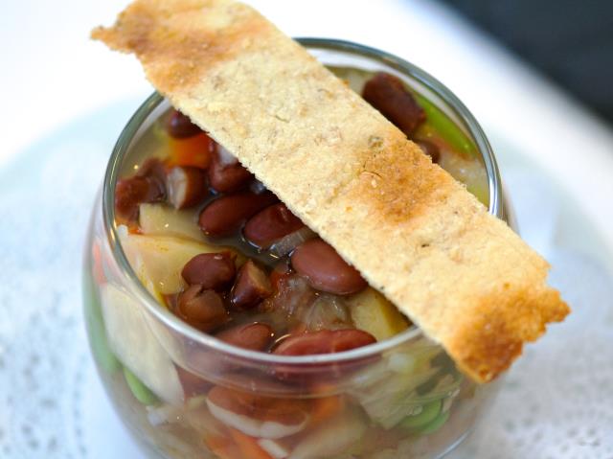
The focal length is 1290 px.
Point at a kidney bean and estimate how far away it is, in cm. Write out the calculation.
Position in the image: (324, 342)
Edges: (275, 348), (374, 336)
Apparent span = √((374 - 275)² + (348 - 336)²) = 100 px
True span ≈ 1.5 cm
Distance from the camera = focal length · true span / apparent span = 1290 · 1.5 / 100 = 19.4 cm
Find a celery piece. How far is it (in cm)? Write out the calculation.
Position in the image: (445, 126)
Edges: (413, 93), (474, 156)
Apparent span = √((474 - 413)² + (156 - 93)²) = 88 px
True span ≈ 1.6 cm
Distance from the camera = focal length · true span / apparent span = 1290 · 1.6 / 88 = 23.5 cm
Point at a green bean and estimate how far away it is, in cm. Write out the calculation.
Position in the image: (98, 328)
Edges: (85, 273), (108, 372)
Apparent span = √((108 - 85)² + (372 - 273)²) = 102 px
True span ≈ 1.8 cm
Distance from the camera = focal length · true span / apparent span = 1290 · 1.8 / 102 = 22.8 cm
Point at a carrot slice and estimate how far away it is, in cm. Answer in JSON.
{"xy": [192, 150], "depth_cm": 23.7}
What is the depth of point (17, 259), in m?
0.263
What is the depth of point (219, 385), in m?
0.199
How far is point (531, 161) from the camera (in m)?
0.277
